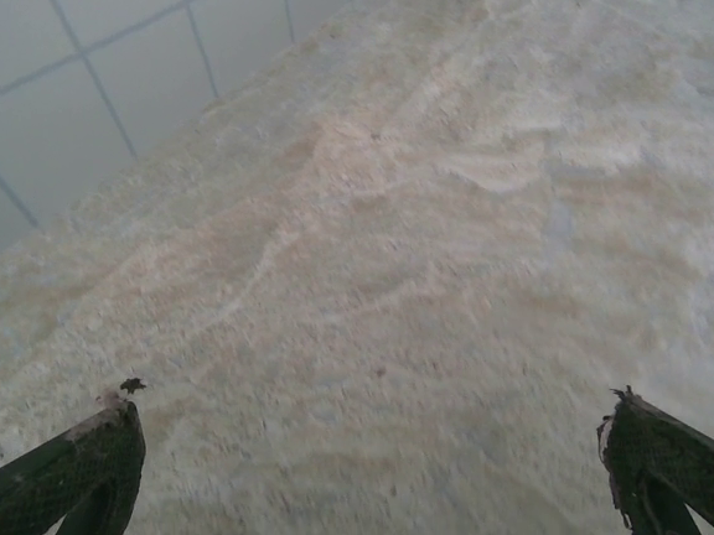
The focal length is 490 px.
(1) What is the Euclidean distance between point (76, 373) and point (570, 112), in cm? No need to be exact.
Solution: about 23 cm
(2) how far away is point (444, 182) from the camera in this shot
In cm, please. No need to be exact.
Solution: about 20 cm
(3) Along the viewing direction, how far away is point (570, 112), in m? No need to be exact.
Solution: about 0.22 m
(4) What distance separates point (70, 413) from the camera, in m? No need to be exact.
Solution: about 0.14 m
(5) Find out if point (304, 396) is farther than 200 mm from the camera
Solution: no
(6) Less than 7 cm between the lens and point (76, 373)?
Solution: no
